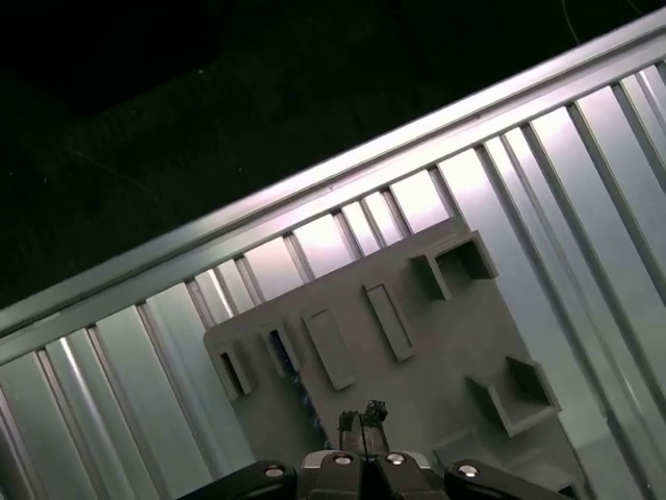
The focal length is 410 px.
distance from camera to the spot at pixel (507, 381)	29.4 cm
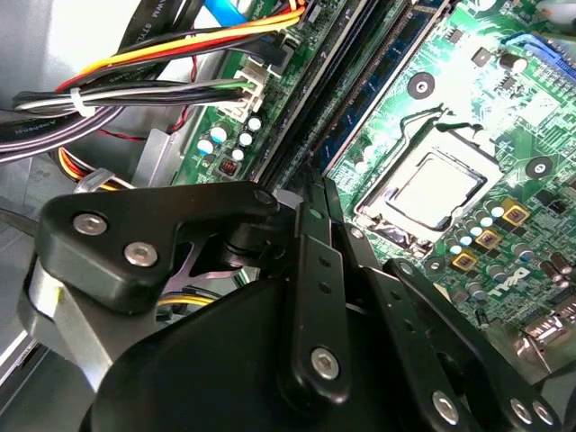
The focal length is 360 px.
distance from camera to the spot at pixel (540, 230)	19.5 cm
